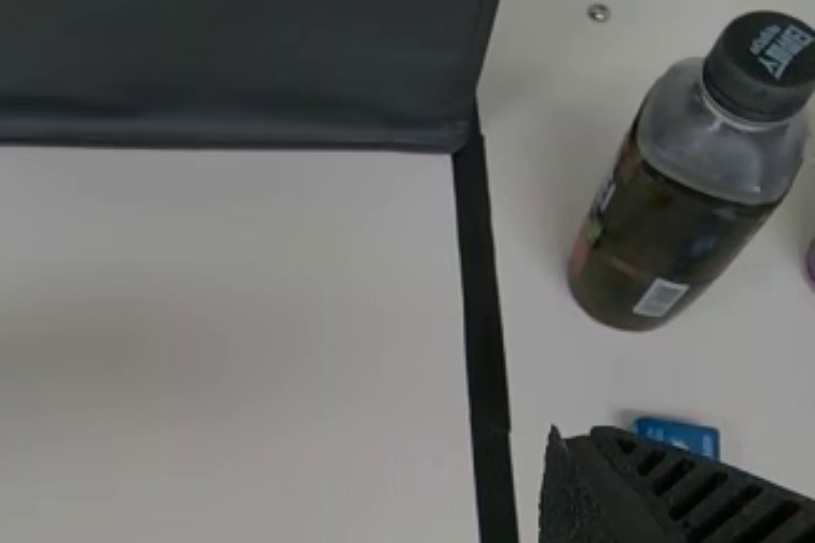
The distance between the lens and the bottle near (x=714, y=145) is 15 in.
